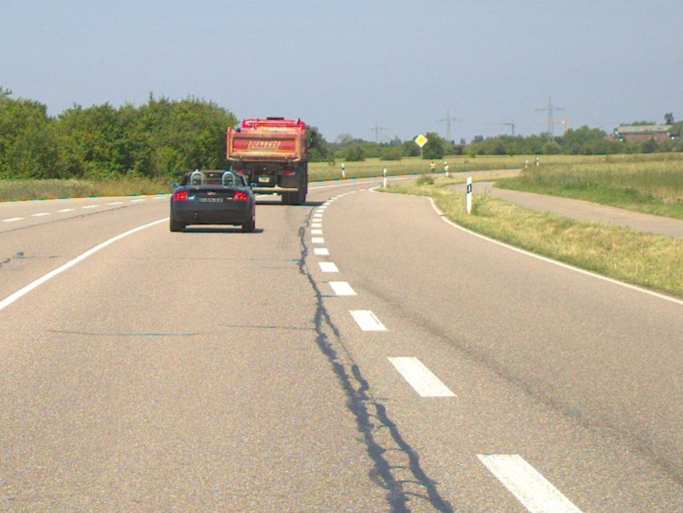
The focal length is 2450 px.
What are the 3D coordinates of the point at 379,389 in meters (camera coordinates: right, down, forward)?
(0.25, 0.89, 16.60)

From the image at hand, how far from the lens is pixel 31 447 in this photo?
12961 millimetres

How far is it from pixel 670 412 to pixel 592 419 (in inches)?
27.7

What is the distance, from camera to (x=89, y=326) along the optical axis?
867 inches

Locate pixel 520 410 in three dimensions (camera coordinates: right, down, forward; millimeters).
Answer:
(1104, 938, 15154)

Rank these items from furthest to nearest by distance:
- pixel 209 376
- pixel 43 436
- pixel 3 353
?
pixel 3 353 → pixel 209 376 → pixel 43 436

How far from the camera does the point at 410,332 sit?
21858 mm

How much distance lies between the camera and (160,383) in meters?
16.6

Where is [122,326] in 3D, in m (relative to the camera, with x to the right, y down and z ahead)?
(-1.98, 0.62, 22.06)

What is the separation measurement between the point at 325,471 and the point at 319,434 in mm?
1611

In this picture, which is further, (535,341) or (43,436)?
(535,341)

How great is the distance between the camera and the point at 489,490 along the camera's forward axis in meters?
11.5

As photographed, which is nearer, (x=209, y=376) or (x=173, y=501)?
(x=173, y=501)

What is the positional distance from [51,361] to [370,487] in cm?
703

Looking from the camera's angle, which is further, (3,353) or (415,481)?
(3,353)

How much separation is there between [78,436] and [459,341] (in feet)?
25.4

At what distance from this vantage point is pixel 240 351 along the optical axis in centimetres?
1941

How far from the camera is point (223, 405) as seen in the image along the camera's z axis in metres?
15.3

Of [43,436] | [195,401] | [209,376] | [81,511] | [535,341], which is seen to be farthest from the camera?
[535,341]

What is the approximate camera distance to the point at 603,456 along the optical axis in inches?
506

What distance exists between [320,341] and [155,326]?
2159mm

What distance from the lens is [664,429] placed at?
14230 mm

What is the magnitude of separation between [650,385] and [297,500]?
6.36 m
